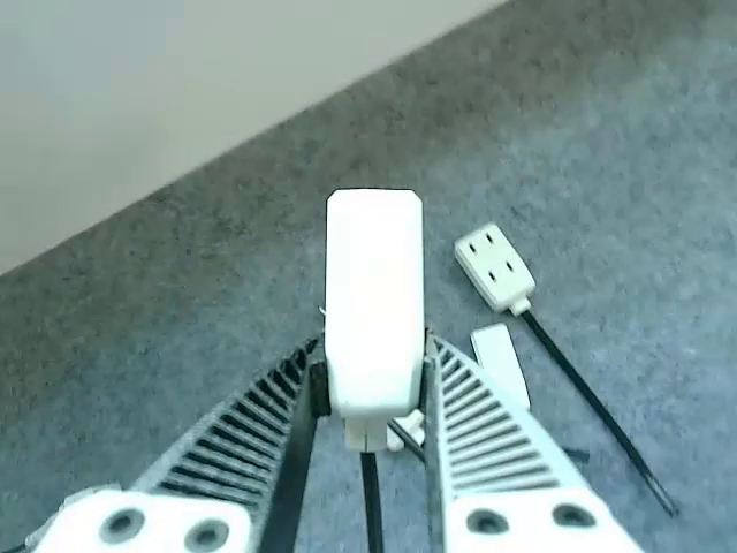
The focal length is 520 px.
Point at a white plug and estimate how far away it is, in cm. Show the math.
Pixel: (375, 302)
Endpoints: (325, 320), (424, 320)
Apparent size = 424 - 325 = 99 px
Actual size: about 2.2 cm
Depth = focal length * actual size / apparent size = 520 * 2.2 / 99 = 11.6 cm
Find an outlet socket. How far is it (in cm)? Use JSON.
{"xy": [493, 267], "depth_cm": 31.1}
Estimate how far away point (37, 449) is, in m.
0.36
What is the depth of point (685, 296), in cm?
30.1
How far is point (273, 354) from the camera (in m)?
0.34
